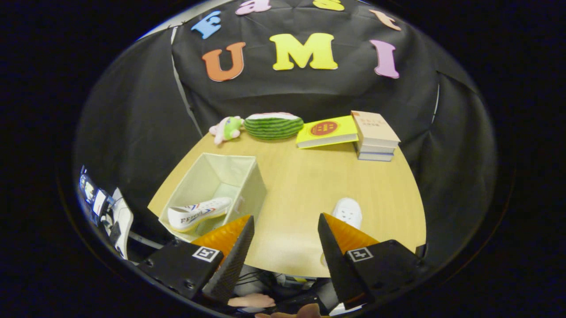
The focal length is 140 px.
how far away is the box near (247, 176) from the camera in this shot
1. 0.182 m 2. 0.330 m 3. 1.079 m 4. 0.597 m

2

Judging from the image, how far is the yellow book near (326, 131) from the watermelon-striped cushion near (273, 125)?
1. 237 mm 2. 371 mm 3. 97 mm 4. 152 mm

1

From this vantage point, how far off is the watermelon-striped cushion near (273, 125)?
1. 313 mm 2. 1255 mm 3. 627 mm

3

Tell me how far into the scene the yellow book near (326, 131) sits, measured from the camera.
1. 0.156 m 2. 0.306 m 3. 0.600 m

3

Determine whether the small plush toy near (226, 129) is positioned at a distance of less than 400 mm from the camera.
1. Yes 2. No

2

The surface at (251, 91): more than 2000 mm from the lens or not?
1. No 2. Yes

1

